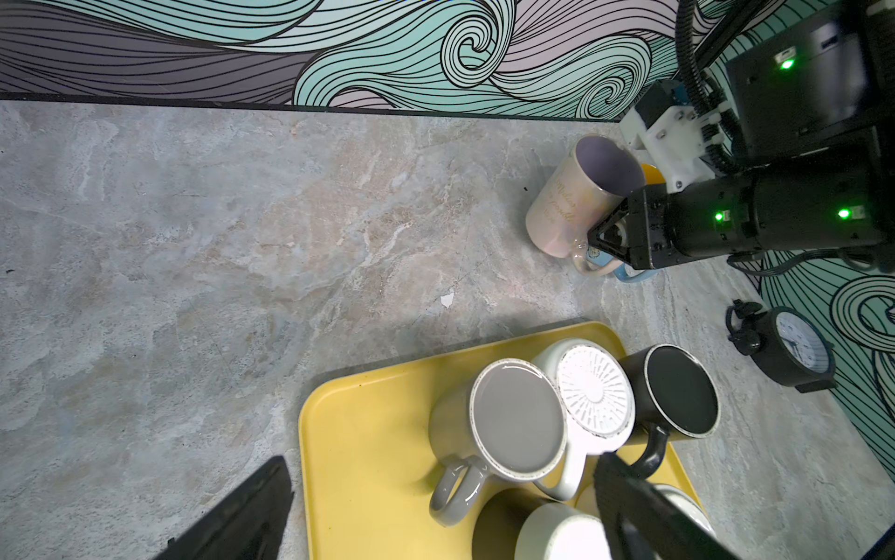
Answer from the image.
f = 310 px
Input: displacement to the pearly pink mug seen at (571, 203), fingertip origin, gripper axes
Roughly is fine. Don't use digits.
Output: right: fifteen centimetres, up: one centimetre, forward: twenty-nine centimetres
